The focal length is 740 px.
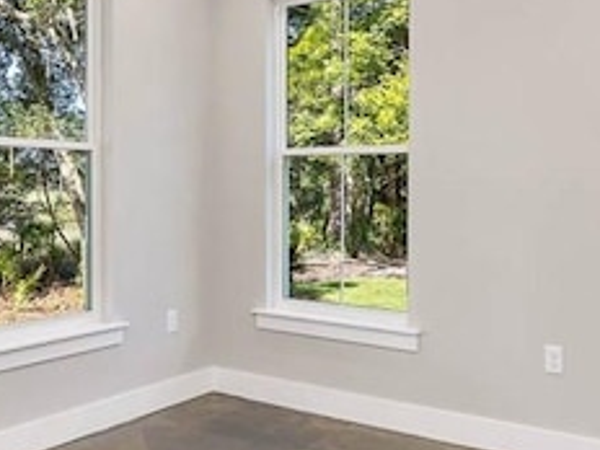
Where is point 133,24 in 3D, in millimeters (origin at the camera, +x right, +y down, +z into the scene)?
(-890, -1065, 3933)

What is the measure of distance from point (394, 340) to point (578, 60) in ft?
5.21

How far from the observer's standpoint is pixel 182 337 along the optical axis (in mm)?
4301

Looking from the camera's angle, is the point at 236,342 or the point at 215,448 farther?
the point at 236,342

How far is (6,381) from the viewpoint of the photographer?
10.9 ft

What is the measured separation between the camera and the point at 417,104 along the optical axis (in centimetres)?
370

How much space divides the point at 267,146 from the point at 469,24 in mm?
1336

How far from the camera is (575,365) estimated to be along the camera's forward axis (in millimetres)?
3286

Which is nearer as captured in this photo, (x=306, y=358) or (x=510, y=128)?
(x=510, y=128)

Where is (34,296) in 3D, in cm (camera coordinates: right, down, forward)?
(-130, 35, 362)

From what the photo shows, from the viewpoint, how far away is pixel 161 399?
4.11 meters

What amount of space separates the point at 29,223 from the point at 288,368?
1.61m

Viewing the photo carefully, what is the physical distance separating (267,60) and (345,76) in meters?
0.49

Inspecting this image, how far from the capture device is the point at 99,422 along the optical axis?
12.3 feet

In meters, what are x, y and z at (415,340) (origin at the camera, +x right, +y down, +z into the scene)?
(0.57, 0.58, 3.72)

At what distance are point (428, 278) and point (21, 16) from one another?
7.67 feet

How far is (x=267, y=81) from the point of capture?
4.26m

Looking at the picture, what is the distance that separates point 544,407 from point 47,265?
2460 millimetres

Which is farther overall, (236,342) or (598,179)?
(236,342)

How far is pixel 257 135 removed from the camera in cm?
429

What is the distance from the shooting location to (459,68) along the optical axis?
3.57 metres
